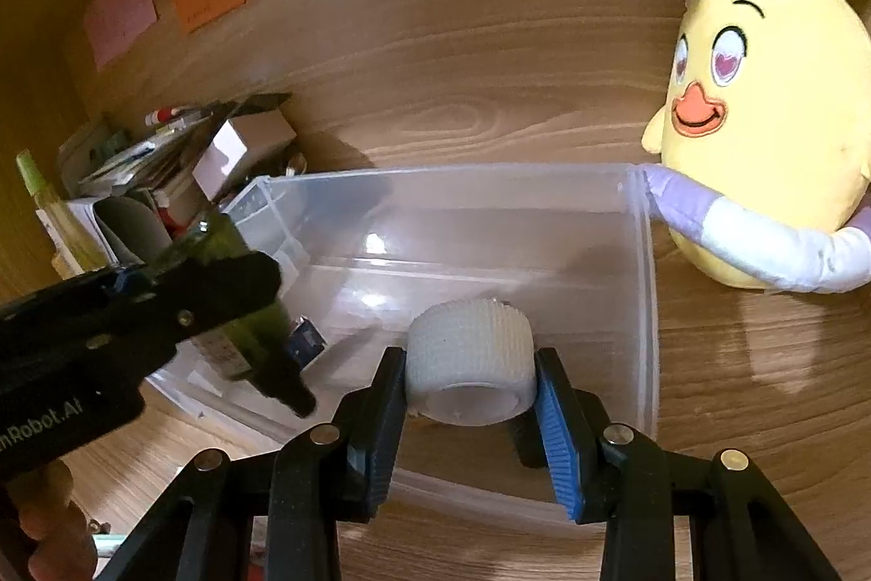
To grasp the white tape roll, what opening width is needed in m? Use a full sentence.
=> The estimated width of the white tape roll is 0.036 m.
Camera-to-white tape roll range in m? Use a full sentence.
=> The distance between the lens and the white tape roll is 0.102 m.
